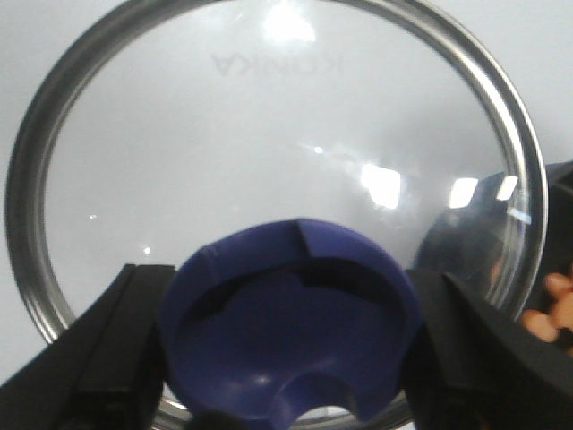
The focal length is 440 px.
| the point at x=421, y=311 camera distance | 9.1 cm |
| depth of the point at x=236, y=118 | 27.3 cm |
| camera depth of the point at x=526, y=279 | 19.2 cm |
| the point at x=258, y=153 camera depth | 27.6 cm |
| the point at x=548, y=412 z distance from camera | 6.5 cm |
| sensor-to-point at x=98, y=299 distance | 8.8 cm |
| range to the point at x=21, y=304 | 25.8 cm |
